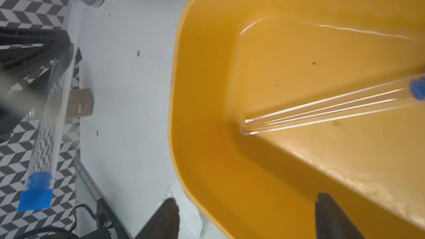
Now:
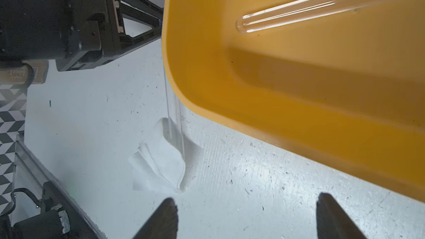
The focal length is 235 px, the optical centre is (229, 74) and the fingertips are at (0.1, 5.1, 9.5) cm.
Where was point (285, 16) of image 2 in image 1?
[279, 123]
